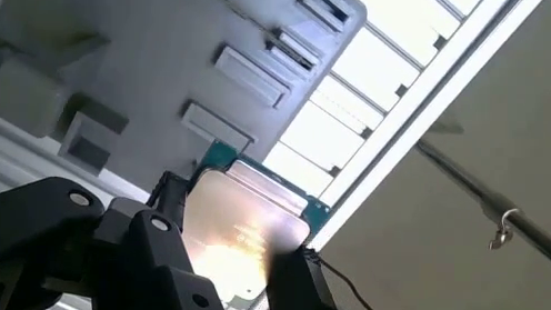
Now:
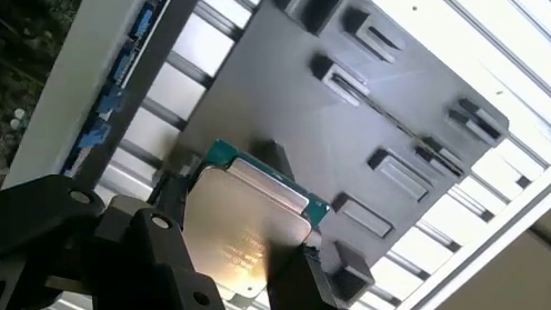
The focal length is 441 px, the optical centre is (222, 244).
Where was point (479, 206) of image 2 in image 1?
[353, 118]
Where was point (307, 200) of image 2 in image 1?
moved
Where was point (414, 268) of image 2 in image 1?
hidden
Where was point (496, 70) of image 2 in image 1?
out of view
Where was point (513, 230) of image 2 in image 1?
[397, 149]
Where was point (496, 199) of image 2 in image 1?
[371, 110]
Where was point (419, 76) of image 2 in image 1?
out of view
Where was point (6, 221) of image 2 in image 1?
on the gripper
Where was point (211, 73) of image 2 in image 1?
out of view
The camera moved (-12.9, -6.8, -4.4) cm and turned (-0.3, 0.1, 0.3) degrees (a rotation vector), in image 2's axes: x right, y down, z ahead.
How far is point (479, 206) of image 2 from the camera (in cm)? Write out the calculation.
Match in image 1: (353, 118)
Lens distortion: small
Without the rotation = (353, 118) rotated by (0.3, -0.1, -0.3) degrees = (352, 115)
Parallax in x = 352 - 479 = -127 px
Pixels from centre = 352 - 222 = 130 px
Depth = (focal length · move right - pixels from centre · move ahead) / parallax = (441 · (-12.9) - 130 · (-4.4)) / (-127) = (-5688.9 - (-572)) / (-127) = -5116.9 / (-127) = 40.3 cm
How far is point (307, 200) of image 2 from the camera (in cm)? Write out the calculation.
Match in image 1: it moved, so can't triangulate
Estimated depth ≈ 14.0 cm
